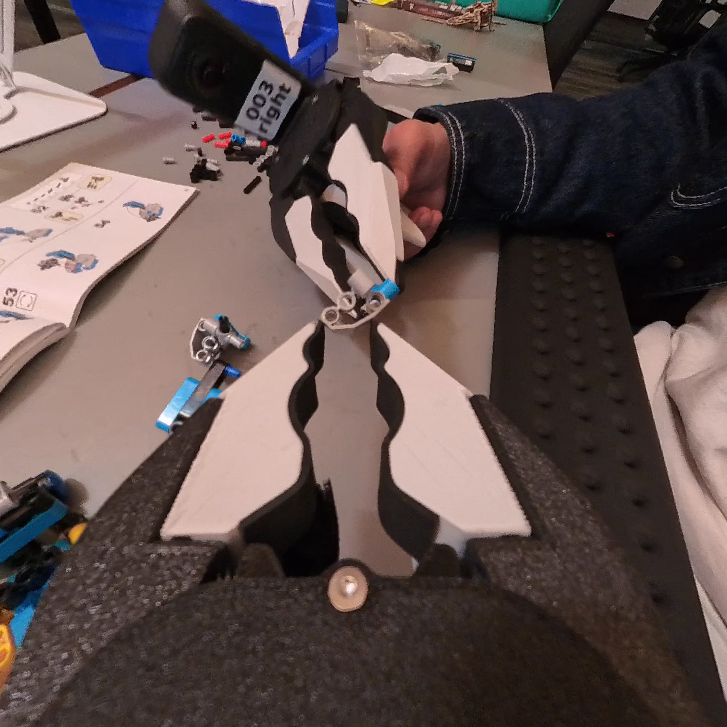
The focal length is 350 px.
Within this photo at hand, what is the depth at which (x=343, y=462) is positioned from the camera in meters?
0.200

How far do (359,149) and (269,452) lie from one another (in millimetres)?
164

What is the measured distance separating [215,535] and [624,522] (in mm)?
201

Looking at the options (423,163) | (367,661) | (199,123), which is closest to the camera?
(367,661)

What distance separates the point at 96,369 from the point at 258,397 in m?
0.179

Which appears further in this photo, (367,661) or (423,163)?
(423,163)

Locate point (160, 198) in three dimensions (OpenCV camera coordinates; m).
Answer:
(-0.186, -0.150, 0.314)

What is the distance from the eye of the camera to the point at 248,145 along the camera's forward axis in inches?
15.21

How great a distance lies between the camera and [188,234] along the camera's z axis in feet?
0.965

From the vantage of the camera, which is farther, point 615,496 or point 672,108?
point 672,108

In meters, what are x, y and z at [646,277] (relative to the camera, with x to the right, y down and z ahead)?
(0.264, -0.081, 0.340)

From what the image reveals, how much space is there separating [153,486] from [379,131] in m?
0.185

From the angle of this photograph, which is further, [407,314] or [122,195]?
[122,195]

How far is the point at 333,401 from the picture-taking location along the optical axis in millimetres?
221

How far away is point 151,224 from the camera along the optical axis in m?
0.290

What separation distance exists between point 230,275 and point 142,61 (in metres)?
0.419

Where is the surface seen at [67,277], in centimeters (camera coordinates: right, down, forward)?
(-20.0, -5.8, 23.1)

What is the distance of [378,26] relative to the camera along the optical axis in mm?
804

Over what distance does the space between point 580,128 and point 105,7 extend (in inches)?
21.85

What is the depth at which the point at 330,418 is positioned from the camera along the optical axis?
8.44 inches

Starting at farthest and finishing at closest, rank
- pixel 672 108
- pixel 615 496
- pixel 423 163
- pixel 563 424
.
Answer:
pixel 672 108
pixel 423 163
pixel 563 424
pixel 615 496

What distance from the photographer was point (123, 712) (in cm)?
4.0

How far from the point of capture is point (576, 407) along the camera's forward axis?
0.220m
